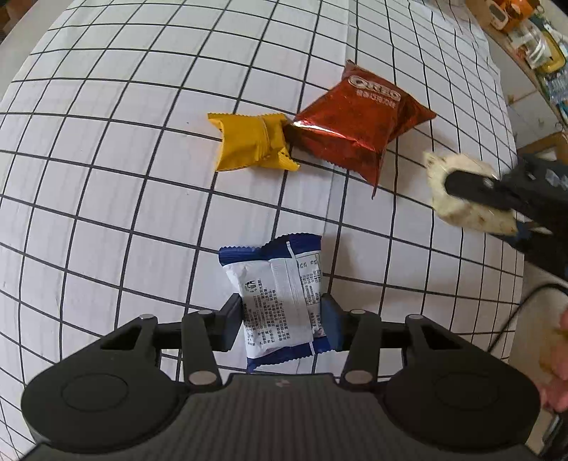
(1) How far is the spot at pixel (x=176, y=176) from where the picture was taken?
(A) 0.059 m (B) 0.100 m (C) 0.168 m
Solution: (C)
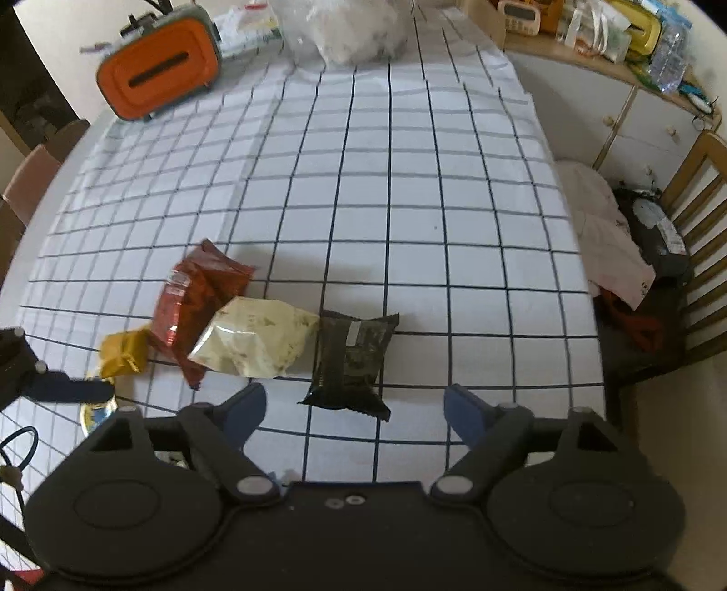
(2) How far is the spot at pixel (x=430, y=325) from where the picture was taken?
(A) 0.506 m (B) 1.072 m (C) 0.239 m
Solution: (C)
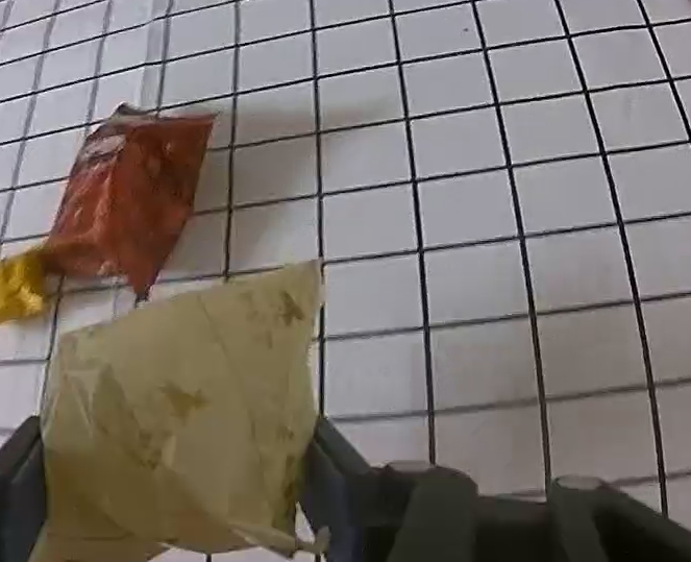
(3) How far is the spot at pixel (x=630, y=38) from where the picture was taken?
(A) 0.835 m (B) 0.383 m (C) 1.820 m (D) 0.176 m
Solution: (B)
